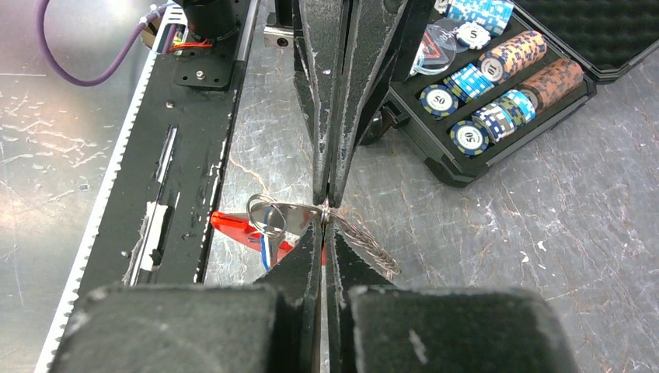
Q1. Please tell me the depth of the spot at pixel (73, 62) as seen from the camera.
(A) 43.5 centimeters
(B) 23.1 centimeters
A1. A

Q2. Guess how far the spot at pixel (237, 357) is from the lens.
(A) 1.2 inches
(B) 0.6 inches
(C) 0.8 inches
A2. A

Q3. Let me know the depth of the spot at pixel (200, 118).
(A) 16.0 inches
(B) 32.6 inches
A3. A

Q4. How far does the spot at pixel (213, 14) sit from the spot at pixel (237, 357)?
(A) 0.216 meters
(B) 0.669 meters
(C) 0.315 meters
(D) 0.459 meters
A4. D

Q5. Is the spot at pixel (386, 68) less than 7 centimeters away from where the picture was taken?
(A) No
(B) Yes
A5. A

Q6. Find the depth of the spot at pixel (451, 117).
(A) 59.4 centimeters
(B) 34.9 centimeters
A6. B

